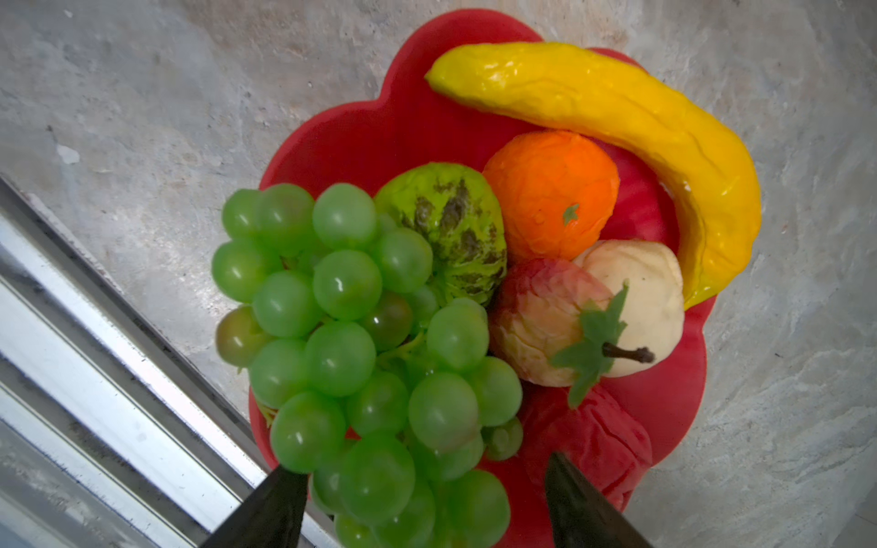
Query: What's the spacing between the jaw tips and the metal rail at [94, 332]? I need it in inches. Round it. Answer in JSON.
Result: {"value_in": 7}
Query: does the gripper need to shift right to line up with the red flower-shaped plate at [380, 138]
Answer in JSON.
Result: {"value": false}
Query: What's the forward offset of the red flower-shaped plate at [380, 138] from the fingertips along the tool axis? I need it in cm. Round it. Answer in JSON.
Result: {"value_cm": 9}
